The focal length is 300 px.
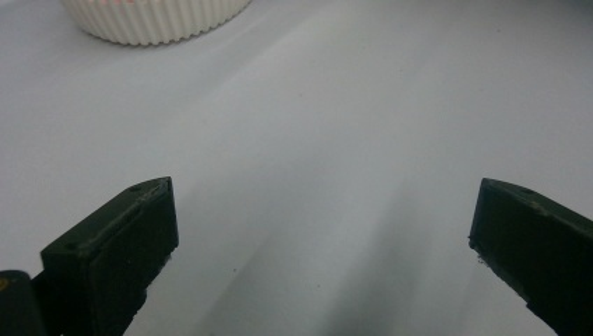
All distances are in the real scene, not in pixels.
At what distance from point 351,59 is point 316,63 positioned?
26mm

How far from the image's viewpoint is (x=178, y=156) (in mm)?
161

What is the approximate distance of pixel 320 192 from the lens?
15.1cm

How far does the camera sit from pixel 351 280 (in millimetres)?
127

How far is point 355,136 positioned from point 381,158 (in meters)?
0.020

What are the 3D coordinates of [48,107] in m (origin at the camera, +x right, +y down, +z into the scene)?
(-0.146, -0.036, 0.177)

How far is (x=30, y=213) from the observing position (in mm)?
139

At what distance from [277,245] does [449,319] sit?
7.5 centimetres

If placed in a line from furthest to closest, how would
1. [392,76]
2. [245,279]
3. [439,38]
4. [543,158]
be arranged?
[439,38], [392,76], [543,158], [245,279]

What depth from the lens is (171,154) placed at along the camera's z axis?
161 millimetres

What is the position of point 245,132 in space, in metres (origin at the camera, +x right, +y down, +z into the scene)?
(-0.029, -0.020, 0.172)

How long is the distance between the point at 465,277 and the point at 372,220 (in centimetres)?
4.5

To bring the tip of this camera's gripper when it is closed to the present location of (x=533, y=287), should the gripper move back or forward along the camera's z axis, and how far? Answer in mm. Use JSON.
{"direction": "back", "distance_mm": 44}

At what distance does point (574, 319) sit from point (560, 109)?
0.182 meters

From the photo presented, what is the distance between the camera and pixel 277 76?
0.201m

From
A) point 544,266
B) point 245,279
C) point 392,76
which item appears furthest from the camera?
point 392,76

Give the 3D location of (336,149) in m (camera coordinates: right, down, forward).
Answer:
(0.022, -0.010, 0.167)

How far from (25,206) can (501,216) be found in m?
0.190

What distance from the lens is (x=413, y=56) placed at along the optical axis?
0.218 meters

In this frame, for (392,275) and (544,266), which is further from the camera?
(392,275)

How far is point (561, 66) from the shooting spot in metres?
0.217

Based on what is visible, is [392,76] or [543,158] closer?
[543,158]

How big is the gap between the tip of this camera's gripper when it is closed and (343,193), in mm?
40

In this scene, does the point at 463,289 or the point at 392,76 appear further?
the point at 392,76

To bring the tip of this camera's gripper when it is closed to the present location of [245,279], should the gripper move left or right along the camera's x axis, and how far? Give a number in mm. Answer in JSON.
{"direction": "left", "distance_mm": 31}

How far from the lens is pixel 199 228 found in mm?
138

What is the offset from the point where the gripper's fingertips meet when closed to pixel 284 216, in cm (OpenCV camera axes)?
(-1.5, 1.5, 2.9)
